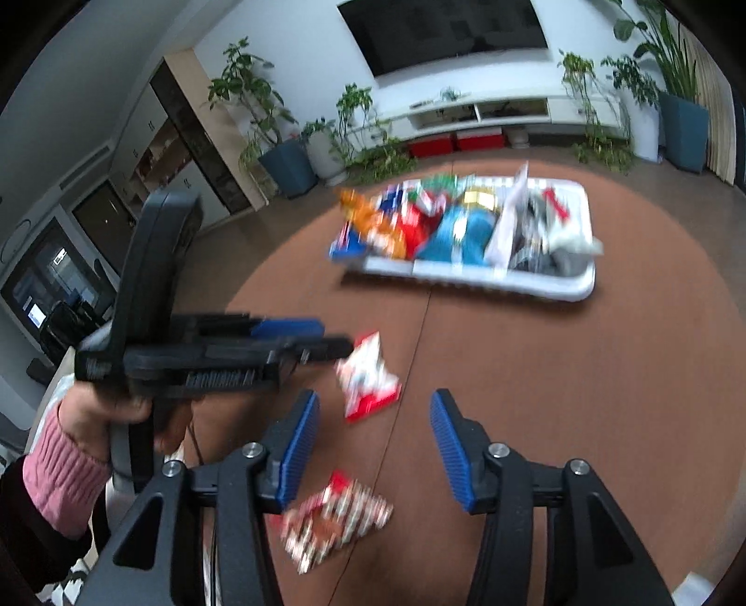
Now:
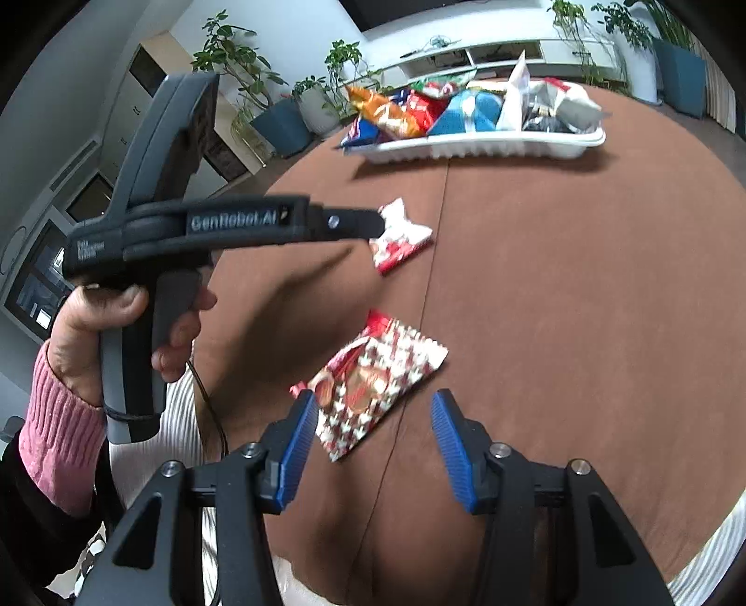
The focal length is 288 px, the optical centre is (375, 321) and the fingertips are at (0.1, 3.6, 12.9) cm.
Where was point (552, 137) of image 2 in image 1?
[538, 283]
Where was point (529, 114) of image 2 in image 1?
[520, 244]
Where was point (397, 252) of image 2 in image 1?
[364, 403]
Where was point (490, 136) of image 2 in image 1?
[475, 273]
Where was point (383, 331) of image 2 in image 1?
[343, 488]
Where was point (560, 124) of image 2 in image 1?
[550, 262]
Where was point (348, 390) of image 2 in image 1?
[315, 523]
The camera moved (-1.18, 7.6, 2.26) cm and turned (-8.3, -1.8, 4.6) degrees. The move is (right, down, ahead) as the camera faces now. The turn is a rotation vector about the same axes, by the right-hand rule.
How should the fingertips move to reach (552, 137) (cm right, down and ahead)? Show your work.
In image 1: (538, 283)
Lens distortion: too large to triangulate
Depth ≈ 15.3 cm
Right of the camera ≈ 13.5 cm
Down from the camera ≈ -14.0 cm
Offset = (right, down, depth) - fingertips = (13.5, -14.0, 15.3) - (0.1, 3.6, 12.9) = (13.4, -17.6, 2.4) cm
Between the fingers? no
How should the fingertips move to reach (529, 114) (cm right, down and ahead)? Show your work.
In image 1: (520, 244)
Lens distortion: too large to triangulate
Depth ≈ 17.1 cm
Right of the camera ≈ 13.2 cm
Down from the camera ≈ -17.7 cm
Offset = (right, down, depth) - fingertips = (13.2, -17.7, 17.1) - (0.1, 3.6, 12.9) = (13.1, -21.3, 4.2) cm
Between the fingers? no
